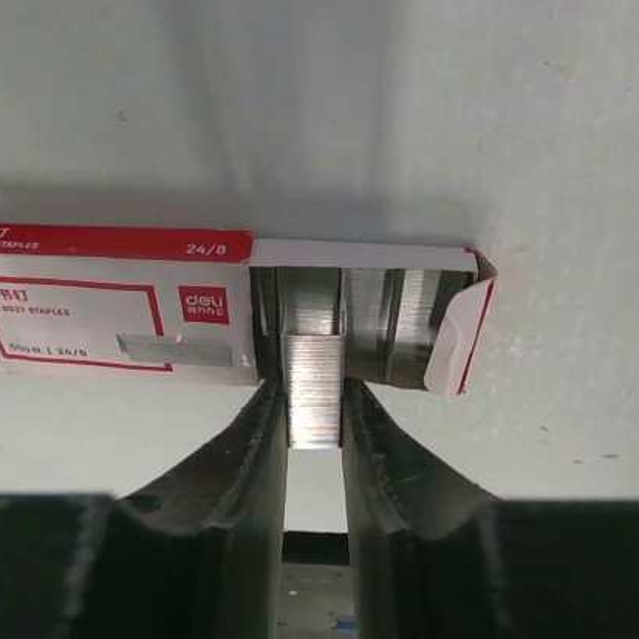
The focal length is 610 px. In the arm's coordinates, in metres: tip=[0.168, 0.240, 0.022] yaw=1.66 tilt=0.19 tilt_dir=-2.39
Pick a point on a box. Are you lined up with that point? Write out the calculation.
Box: pixel (163, 305)
Where the gripper would land: (314, 390)
Offset right in the picture ≈ -0.033 m
Offset up in the picture ≈ 0.027 m
Picture right, in the arm's axes = (cos(yaw), sin(yaw)) = (cos(1.66), sin(1.66)) = (-0.089, 0.996)
Picture up, in the arm's axes = (-sin(yaw), cos(yaw)) = (-0.996, -0.089)
Move = offset right * picture right + offset up * picture up = -0.033 * (-0.089, 0.996) + 0.027 * (-0.996, -0.089) = (-0.024, -0.035) m
Goal = tip + move = (0.168, 0.240) + (-0.024, -0.035) = (0.144, 0.205) m
Length of the move = sqrt((-0.024)^2 + (-0.035)^2) = 0.042 m
Lined up (within 0.02 m)? 0.042 >= 0.02, so no
